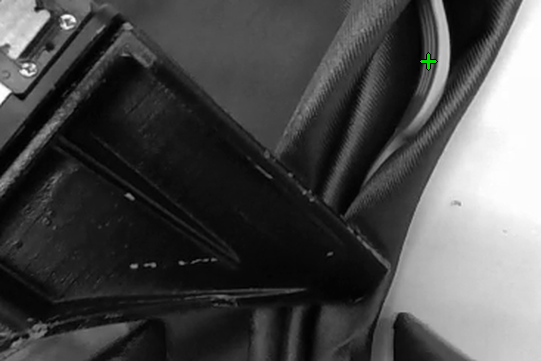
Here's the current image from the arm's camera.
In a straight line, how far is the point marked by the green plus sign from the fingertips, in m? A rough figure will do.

roughly 0.08 metres

